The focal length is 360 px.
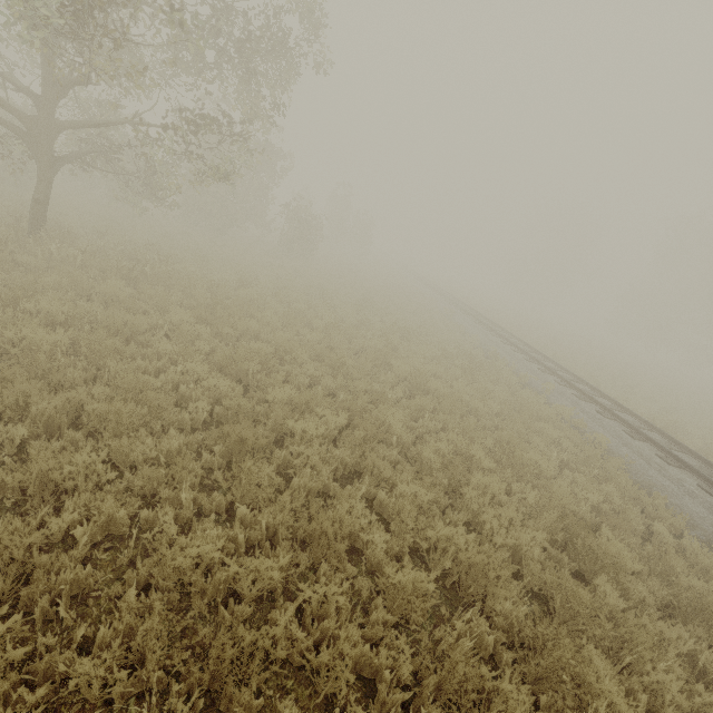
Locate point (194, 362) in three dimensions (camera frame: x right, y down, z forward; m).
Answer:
(-3.19, 0.12, 7.01)

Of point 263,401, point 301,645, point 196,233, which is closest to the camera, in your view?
point 301,645

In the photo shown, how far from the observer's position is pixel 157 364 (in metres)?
6.59

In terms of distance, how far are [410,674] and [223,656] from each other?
1.90m

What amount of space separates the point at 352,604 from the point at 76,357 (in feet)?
19.2

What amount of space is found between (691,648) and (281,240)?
968 inches

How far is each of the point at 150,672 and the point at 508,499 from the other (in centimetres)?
576

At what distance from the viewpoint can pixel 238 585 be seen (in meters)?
3.57

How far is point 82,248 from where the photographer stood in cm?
1052

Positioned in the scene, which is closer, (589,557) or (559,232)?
(589,557)

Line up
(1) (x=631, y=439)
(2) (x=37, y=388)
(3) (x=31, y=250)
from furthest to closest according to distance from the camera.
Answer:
1. (1) (x=631, y=439)
2. (3) (x=31, y=250)
3. (2) (x=37, y=388)

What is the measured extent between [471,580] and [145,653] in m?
3.60

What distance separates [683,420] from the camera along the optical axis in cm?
1678

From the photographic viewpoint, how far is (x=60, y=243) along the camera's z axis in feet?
35.0

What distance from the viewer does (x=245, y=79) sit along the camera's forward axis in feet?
37.3

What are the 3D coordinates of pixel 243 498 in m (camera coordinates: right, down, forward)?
(-1.48, 1.86, 4.66)

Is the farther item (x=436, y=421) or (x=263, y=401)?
(x=436, y=421)

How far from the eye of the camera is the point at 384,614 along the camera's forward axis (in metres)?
3.74

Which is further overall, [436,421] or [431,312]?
[431,312]

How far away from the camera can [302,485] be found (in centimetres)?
495

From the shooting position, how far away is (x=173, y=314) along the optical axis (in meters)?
8.28
